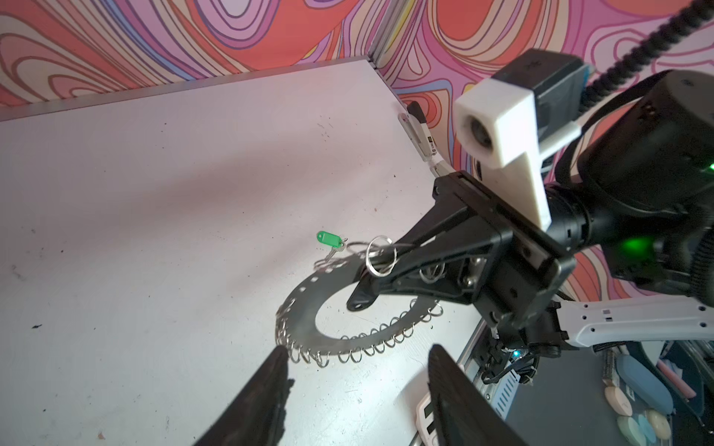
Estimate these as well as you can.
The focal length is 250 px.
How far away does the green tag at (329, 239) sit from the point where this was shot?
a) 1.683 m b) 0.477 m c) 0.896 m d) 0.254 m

b)

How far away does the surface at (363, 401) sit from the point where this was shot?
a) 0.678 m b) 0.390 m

b)

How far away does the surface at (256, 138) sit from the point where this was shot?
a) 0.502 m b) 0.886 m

a)

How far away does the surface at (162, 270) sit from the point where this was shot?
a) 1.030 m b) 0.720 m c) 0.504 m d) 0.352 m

d)

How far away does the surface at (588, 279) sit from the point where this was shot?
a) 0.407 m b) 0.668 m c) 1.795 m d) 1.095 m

b)

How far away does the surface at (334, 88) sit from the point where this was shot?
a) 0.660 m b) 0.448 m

a)

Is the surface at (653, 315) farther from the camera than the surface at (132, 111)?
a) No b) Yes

a)

